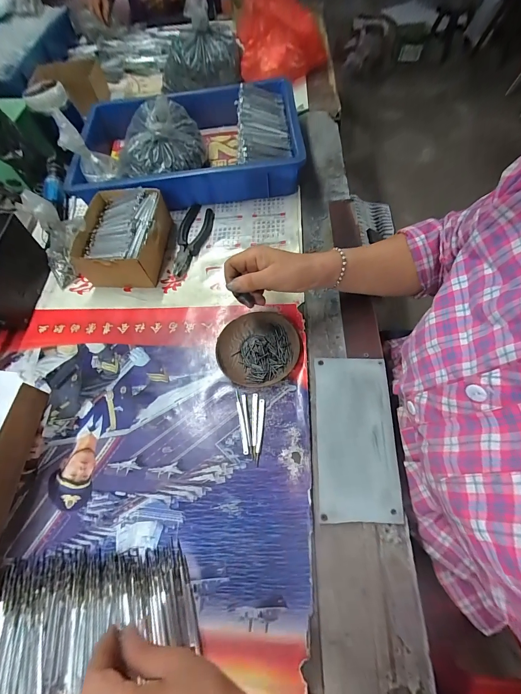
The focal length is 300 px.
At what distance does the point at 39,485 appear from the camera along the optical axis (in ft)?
1.268

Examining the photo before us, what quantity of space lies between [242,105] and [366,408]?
0.617 meters

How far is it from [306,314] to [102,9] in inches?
43.16

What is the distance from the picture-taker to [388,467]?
14.13 inches

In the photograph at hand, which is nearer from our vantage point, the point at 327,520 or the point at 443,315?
the point at 443,315

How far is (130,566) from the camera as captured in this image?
1.116ft

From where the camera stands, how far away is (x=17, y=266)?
48.0 centimetres

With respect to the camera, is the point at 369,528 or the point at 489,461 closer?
the point at 489,461

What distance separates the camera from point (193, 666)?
235mm

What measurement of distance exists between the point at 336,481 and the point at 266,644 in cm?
17.4

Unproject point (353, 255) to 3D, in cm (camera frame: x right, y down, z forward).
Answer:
(12.5, -12.3, 40.2)

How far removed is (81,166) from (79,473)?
0.520 metres

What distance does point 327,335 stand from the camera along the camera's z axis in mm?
447

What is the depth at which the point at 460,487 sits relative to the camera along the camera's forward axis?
239 millimetres

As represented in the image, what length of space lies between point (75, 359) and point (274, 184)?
45.7 centimetres

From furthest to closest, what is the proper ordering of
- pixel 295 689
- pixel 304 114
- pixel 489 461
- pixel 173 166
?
pixel 304 114, pixel 173 166, pixel 295 689, pixel 489 461

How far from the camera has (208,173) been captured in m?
0.513

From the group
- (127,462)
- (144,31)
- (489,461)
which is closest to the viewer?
(489,461)

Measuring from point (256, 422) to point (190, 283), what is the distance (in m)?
0.259

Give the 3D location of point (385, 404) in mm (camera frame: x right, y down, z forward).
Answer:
(162, 74, 389)

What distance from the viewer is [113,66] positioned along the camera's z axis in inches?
31.68

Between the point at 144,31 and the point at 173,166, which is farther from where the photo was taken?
the point at 144,31

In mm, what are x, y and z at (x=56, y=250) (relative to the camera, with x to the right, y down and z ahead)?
(-350, -166, 513)
